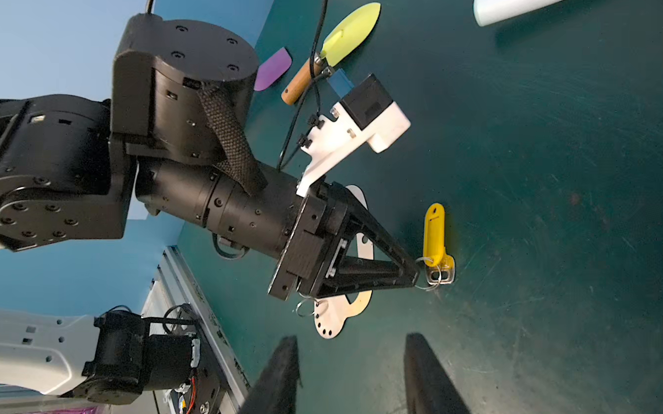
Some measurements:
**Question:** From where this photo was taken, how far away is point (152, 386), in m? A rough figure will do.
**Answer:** Its depth is about 0.47 m.

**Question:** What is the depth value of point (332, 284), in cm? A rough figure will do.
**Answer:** Roughly 23 cm from the viewpoint.

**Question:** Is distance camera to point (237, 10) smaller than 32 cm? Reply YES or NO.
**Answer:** NO.

